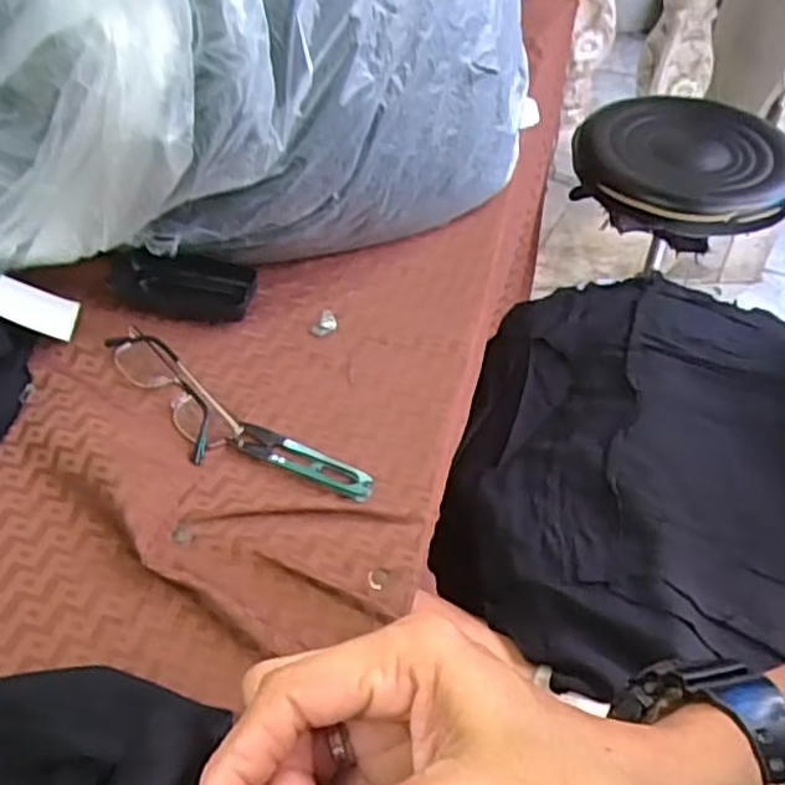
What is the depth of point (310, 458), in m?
0.486
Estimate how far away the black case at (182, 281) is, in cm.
59.7
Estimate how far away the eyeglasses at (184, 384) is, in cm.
52.3
